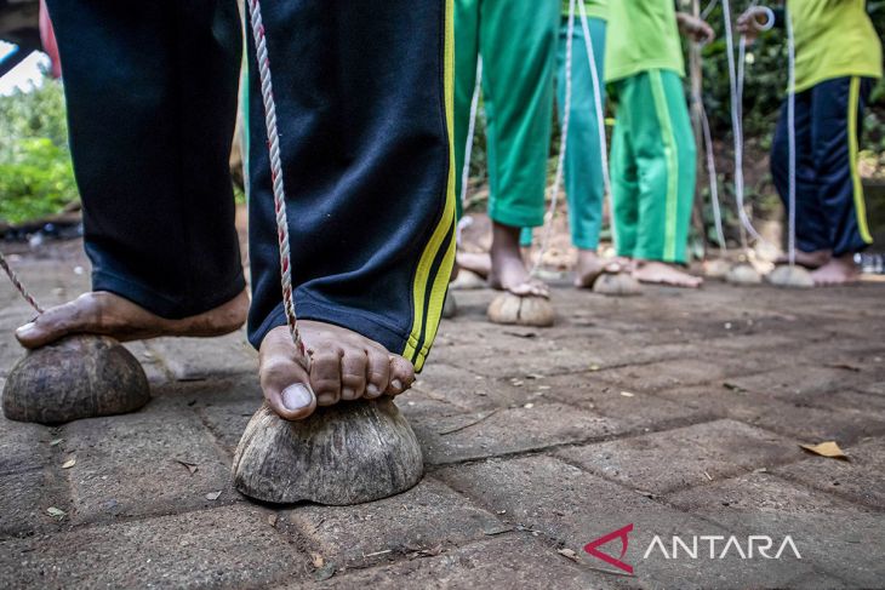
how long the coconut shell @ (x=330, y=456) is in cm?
13
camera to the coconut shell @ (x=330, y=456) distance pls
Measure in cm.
77
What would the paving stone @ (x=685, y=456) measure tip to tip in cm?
18
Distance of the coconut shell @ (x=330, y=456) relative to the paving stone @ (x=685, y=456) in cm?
27
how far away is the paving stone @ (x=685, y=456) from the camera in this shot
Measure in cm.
84
